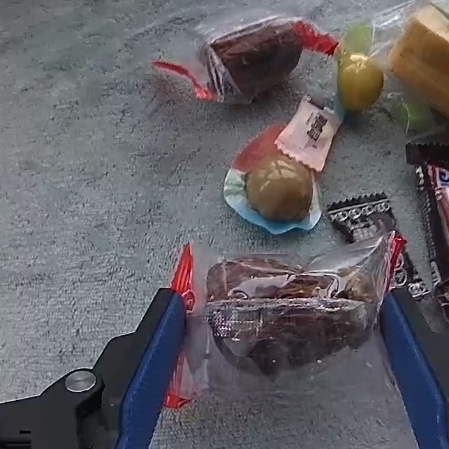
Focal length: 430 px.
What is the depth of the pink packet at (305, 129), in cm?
17.9
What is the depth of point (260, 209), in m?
0.16
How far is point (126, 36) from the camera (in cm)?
20.7
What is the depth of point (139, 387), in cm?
7.6
